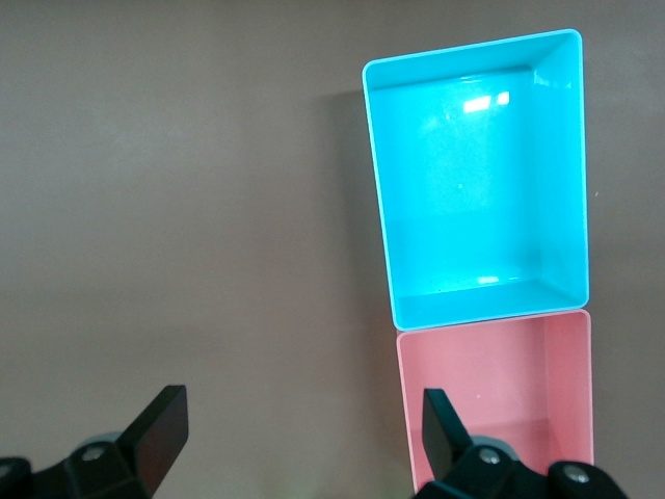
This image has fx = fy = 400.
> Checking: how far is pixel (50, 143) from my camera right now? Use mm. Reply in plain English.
The camera sees pixel (50, 143) at a depth of 550mm.
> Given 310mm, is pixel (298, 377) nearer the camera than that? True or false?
false
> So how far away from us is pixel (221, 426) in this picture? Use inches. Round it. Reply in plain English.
Pixel (221, 426) appears at a camera distance of 24in.
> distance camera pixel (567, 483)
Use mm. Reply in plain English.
Pixel (567, 483) sits 93mm from the camera.
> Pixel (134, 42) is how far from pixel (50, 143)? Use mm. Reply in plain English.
The distance separating pixel (50, 143) and pixel (134, 42) is roughly 184mm.
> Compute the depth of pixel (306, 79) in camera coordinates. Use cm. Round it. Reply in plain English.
In this image, the depth of pixel (306, 79) is roughly 52cm.
